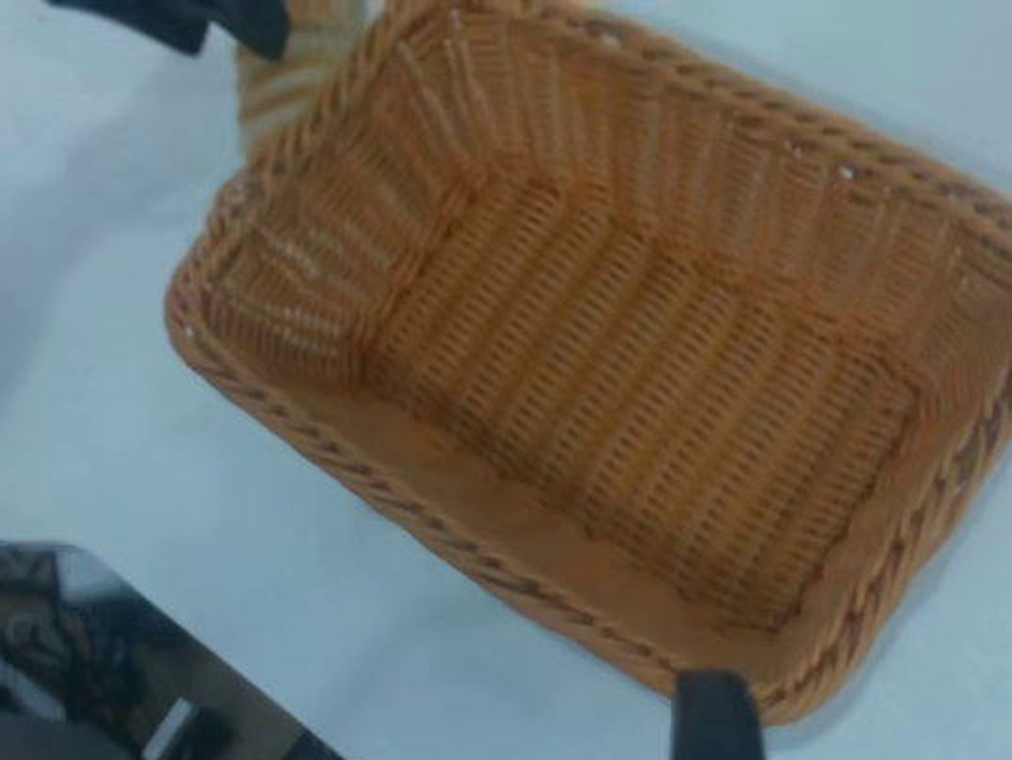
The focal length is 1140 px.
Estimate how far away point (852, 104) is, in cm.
50.3
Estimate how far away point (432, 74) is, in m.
0.471
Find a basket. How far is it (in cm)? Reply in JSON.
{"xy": [660, 340], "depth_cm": 47.7}
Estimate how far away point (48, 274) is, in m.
0.571
